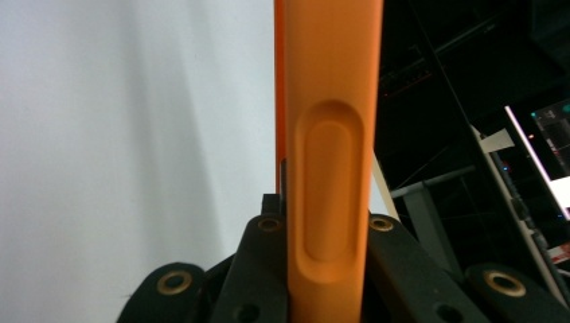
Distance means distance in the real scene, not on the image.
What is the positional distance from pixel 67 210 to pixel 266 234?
0.442 ft

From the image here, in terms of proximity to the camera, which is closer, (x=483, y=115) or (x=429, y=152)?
(x=483, y=115)

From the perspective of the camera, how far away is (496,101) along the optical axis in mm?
1368

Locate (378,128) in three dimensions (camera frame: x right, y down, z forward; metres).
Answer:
(0.618, -0.212, 1.920)

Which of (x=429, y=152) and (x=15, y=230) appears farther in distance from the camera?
(x=429, y=152)

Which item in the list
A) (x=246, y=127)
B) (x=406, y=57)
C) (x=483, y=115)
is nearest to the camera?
(x=246, y=127)

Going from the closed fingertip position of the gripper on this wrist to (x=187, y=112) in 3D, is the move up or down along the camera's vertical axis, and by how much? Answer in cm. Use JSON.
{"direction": "up", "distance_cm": 4.6}

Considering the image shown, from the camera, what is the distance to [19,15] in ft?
0.566

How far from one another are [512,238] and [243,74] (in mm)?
1002

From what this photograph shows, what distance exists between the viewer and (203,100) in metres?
0.256

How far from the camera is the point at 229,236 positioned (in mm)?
219

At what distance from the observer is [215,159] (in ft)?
0.786

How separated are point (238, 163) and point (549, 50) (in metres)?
1.898

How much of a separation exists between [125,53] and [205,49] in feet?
0.281

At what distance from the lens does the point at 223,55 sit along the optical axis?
303 millimetres

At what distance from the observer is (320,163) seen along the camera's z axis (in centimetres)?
4.5

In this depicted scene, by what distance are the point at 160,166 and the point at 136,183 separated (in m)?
0.022

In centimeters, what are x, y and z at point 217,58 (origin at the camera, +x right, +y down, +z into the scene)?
(-6.8, -10.3, 29.4)

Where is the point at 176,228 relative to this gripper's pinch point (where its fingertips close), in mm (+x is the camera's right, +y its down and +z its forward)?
(-80, 38, 80)

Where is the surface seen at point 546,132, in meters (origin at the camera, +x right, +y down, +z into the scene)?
(1.160, -0.125, 1.283)

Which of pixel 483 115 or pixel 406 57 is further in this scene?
pixel 406 57

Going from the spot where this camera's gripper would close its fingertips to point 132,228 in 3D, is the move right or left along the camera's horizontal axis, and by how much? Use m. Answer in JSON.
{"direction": "left", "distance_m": 0.099}

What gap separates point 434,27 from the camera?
1471 mm

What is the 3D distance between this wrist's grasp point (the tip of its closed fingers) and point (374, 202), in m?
0.342

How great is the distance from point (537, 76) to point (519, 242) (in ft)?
2.862

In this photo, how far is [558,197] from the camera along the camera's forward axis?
1247mm

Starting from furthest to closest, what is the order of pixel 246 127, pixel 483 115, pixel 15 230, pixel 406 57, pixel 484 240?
pixel 406 57, pixel 484 240, pixel 483 115, pixel 246 127, pixel 15 230
